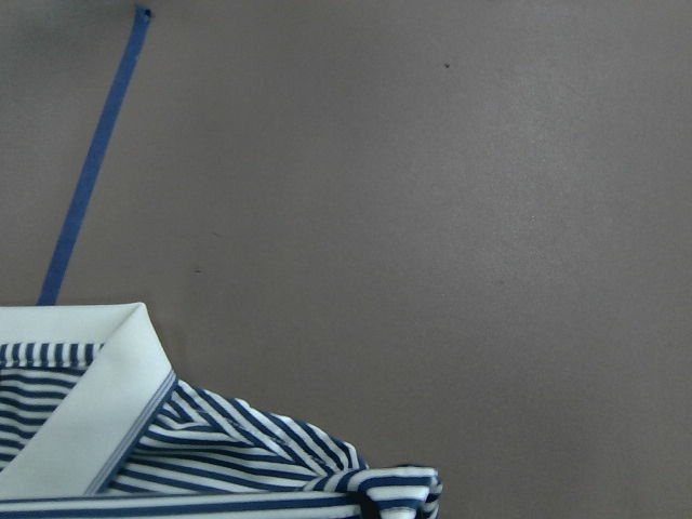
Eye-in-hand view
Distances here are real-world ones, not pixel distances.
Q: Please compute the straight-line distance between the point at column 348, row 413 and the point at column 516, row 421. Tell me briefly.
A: About 75 mm.
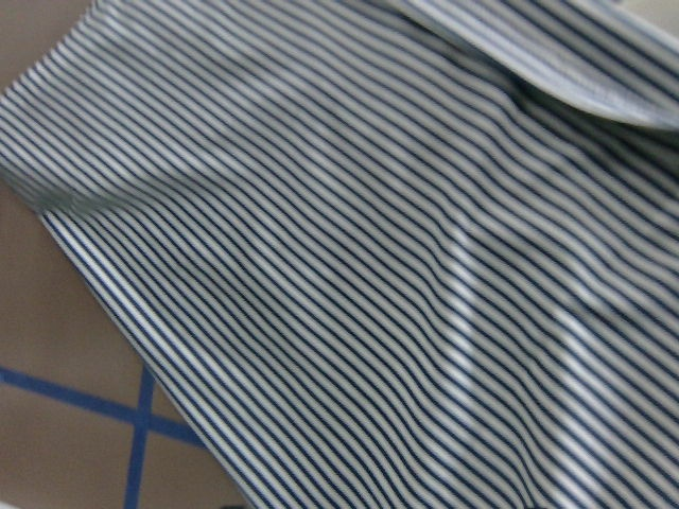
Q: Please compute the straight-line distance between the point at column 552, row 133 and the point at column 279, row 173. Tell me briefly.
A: About 139 mm.
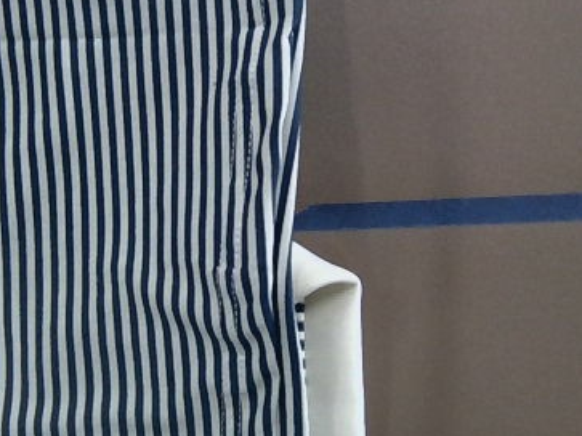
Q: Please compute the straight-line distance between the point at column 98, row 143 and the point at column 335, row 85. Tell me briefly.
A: About 89 mm.
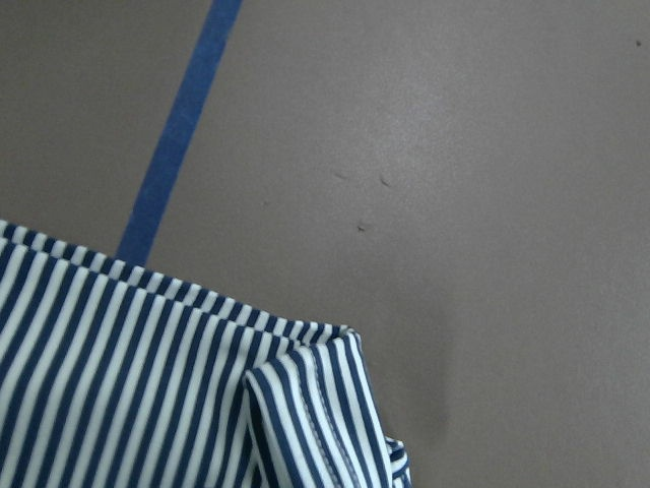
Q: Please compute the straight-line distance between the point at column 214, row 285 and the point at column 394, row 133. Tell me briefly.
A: About 91 mm.
